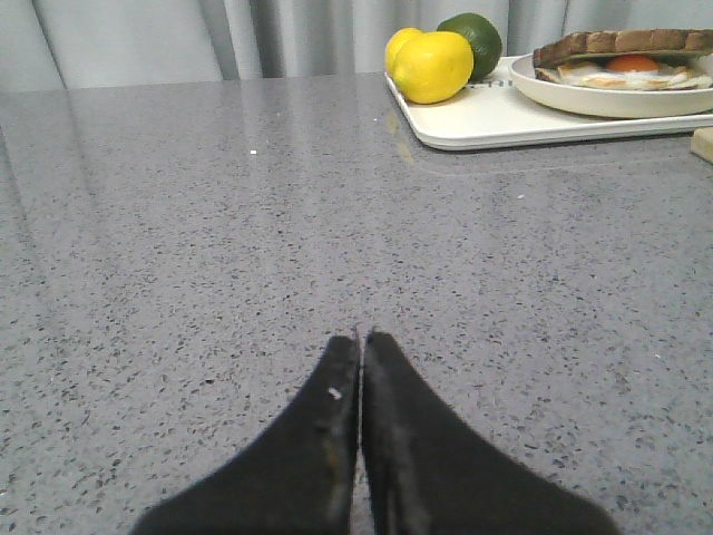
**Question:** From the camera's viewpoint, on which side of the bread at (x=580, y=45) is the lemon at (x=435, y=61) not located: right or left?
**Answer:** right

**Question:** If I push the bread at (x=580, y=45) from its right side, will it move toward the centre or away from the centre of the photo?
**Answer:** toward the centre

